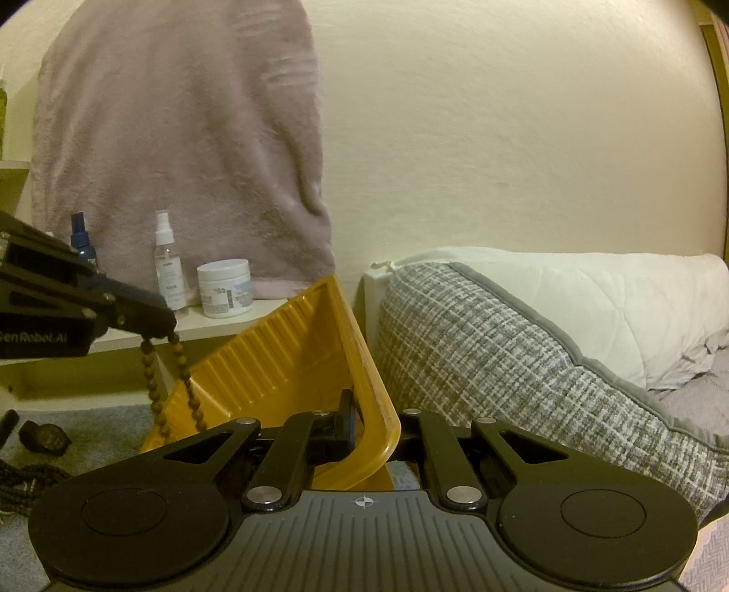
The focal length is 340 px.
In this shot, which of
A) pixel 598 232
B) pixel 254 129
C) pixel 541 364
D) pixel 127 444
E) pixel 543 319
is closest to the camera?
pixel 541 364

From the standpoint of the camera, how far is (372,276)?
0.47m

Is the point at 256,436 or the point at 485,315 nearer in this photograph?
the point at 256,436

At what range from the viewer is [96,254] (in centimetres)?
33.0

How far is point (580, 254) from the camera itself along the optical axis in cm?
51.4

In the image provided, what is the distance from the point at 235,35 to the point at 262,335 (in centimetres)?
38.5

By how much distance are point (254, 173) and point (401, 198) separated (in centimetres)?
22.2

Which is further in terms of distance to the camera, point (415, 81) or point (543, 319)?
point (415, 81)

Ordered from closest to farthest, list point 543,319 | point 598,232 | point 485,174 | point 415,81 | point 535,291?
point 543,319 < point 535,291 < point 415,81 < point 485,174 < point 598,232

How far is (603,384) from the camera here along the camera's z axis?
0.614 feet

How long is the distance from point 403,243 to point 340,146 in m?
0.17

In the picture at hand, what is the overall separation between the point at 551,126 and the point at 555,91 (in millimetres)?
84

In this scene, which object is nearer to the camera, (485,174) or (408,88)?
(408,88)

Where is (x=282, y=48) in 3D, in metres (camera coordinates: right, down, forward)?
(-0.106, -0.341, 0.327)

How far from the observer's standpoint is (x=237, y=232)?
1.299 ft

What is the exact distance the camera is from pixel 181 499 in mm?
51

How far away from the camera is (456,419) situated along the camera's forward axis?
23.9 cm

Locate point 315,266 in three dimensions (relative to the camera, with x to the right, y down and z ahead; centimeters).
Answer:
(-6.4, -6.3, 43.3)

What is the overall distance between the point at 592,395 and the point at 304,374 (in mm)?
259

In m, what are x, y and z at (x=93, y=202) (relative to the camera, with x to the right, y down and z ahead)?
(-0.352, -0.146, 0.319)

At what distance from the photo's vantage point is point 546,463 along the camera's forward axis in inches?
2.47

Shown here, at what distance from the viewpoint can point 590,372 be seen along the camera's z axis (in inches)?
7.88

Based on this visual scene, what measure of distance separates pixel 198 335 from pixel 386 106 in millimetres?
404
